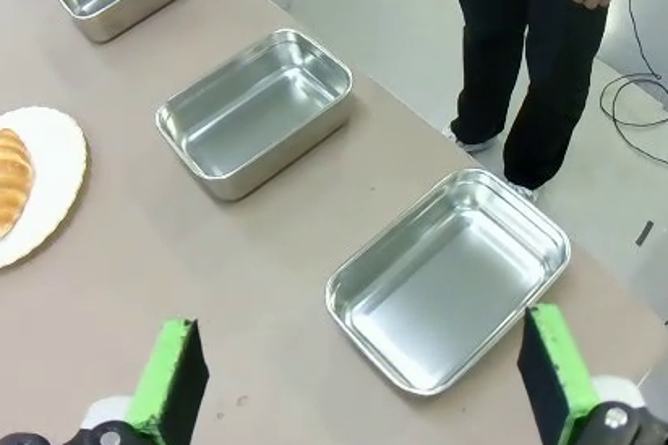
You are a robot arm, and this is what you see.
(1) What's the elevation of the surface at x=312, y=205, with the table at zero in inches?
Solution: Measured up from the table, the surface at x=312, y=205 is at 0.0 inches.
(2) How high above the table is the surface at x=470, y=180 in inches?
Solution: Relative to the table, the height of the surface at x=470, y=180 is 1.9 inches.
